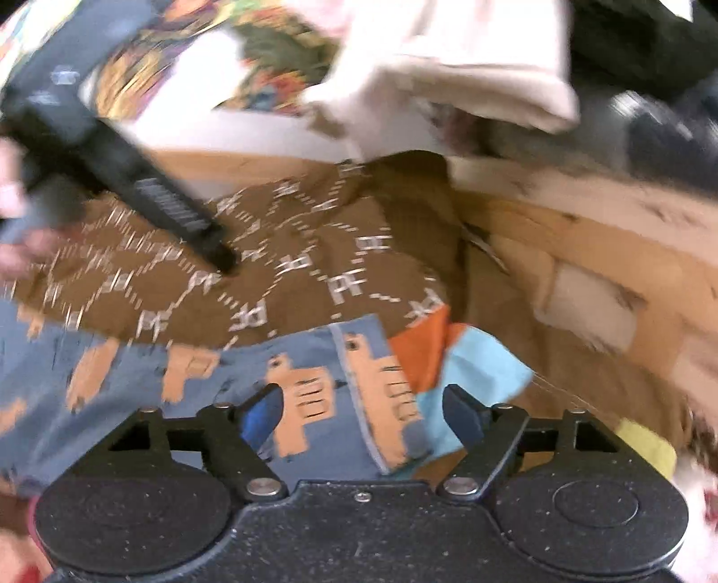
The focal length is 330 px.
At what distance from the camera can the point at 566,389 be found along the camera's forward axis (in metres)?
0.165

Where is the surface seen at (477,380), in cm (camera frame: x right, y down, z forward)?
(7.1, 4.5, 19.7)

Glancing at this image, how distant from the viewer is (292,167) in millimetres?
548

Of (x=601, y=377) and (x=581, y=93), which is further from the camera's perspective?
(x=581, y=93)

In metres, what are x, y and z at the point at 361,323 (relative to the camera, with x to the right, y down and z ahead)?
(-0.001, 0.012, 0.268)

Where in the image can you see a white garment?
(470, 67)

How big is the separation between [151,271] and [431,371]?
0.309 metres

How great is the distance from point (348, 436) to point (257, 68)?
657 mm

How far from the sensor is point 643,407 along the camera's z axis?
0.425 feet

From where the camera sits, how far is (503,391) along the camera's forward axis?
0.182m

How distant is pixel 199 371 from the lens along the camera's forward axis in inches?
9.70

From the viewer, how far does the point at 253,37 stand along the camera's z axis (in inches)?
18.57

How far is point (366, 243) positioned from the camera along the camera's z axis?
13.55 inches

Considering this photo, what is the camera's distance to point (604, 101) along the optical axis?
0.785ft

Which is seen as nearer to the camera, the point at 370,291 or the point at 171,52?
the point at 370,291

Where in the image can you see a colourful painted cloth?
(188, 58)

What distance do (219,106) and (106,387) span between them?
1.818ft

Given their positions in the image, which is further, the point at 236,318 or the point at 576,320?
the point at 576,320

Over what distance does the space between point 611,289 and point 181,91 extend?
0.762m
